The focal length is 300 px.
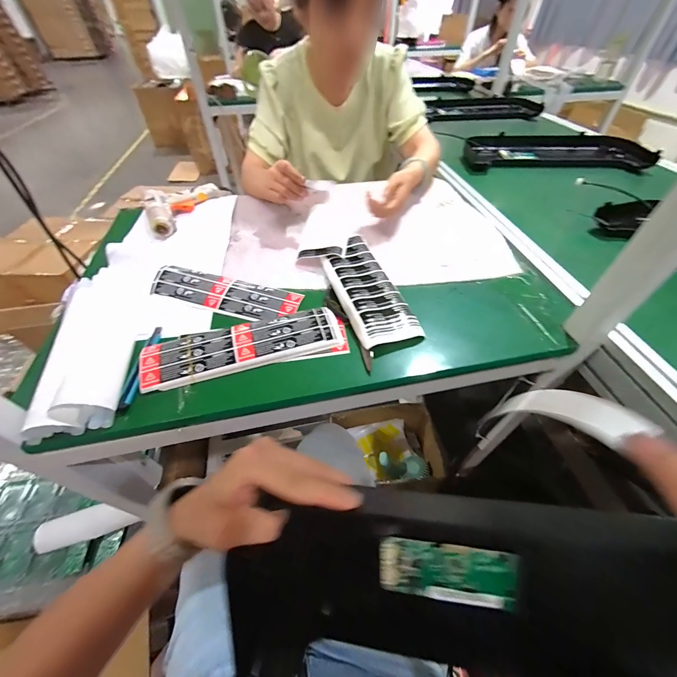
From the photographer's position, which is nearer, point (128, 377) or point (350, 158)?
point (128, 377)

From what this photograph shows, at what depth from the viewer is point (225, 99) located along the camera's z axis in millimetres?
1554

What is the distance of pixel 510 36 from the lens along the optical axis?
1436 millimetres

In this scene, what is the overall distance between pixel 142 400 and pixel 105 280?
11.27 inches

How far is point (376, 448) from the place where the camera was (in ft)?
3.561

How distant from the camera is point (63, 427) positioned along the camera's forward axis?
34.1 cm

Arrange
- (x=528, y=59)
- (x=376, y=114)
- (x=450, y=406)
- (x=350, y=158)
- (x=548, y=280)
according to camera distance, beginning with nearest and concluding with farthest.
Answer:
(x=548, y=280) < (x=376, y=114) < (x=350, y=158) < (x=450, y=406) < (x=528, y=59)

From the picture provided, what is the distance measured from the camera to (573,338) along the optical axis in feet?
1.448

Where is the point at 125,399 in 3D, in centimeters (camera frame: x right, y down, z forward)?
(-26.1, 7.5, 37.0)

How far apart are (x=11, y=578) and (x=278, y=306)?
32.91 inches

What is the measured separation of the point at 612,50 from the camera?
1.676m

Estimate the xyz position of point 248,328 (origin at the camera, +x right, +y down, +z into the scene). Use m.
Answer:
(-0.130, -0.014, 0.439)

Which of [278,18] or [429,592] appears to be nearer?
[429,592]

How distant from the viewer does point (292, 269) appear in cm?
53.8

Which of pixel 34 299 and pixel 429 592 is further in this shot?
pixel 34 299

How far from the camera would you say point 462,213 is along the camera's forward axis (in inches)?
26.51

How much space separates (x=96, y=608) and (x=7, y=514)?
824 mm

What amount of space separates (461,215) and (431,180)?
0.581 feet

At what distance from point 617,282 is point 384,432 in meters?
0.851

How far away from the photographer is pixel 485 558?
220 millimetres

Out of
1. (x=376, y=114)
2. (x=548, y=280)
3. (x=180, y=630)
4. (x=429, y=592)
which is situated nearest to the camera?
(x=429, y=592)

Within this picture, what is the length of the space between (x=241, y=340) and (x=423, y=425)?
84.9 centimetres

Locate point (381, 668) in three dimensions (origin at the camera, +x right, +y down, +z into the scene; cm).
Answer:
(4.8, 37.2, 34.0)
